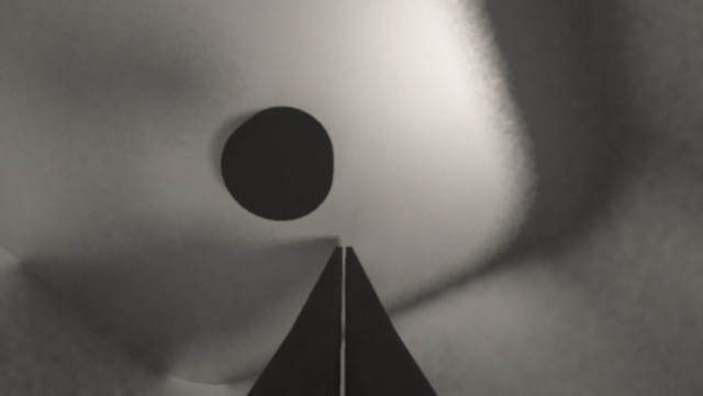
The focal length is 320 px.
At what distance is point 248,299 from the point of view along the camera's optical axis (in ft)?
0.51

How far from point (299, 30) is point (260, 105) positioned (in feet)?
0.10

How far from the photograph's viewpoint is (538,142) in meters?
0.13

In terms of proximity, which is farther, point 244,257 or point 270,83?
point 244,257

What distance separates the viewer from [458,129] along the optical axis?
4.94 inches

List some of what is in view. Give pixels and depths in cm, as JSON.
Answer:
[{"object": "cap", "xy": [279, 164], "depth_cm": 10.8}, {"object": "bin", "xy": [443, 190], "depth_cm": 13.6}]

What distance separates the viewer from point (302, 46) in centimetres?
11.1

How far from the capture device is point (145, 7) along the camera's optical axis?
104 mm

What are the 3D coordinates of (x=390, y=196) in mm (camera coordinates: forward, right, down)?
(136, 17, -1)

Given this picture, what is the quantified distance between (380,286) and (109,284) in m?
0.13

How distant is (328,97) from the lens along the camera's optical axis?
0.388 feet

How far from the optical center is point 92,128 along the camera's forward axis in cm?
11.9

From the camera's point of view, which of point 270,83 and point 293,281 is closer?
point 270,83

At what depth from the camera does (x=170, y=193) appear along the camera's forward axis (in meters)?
0.13

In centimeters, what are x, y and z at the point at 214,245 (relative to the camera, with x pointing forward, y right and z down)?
(14.2, -6.1, 2.1)

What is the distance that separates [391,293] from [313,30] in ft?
0.39

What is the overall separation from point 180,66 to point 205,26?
0.65 inches
